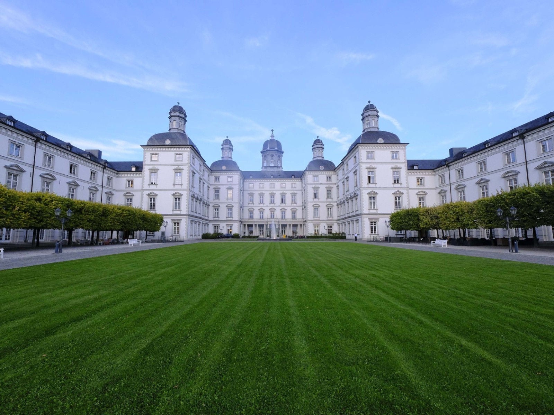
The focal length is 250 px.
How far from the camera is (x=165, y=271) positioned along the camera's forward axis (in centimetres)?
924

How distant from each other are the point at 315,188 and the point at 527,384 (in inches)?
2218

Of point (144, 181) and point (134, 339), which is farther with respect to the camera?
point (144, 181)

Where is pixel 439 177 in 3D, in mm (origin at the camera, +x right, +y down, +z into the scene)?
(29153, -5358, 45504)

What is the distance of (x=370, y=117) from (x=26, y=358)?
51656 mm

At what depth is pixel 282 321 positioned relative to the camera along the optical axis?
15.0 ft

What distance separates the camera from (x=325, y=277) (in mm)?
8497

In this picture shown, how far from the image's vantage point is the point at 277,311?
5087 millimetres

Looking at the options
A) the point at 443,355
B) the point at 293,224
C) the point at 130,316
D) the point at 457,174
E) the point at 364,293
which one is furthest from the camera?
the point at 293,224

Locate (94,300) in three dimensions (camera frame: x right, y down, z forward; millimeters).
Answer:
(-4135, 2116, 5625)

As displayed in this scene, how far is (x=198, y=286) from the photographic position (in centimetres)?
697

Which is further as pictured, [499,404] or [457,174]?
[457,174]

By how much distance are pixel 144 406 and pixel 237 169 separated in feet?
194

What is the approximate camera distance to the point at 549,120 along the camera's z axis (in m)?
27.7

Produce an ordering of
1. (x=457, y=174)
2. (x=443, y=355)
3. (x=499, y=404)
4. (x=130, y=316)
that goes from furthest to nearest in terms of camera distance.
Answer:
(x=457, y=174), (x=130, y=316), (x=443, y=355), (x=499, y=404)

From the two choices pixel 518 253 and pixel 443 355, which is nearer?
pixel 443 355

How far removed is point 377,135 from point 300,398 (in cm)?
4599

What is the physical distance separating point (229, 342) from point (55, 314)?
3.71 metres

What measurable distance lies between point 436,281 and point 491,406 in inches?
240

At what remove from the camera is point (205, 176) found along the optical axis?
54339mm

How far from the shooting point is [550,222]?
2033 centimetres

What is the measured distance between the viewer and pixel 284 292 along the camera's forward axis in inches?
257

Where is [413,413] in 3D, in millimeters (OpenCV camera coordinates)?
(1269, 1921, 2358)
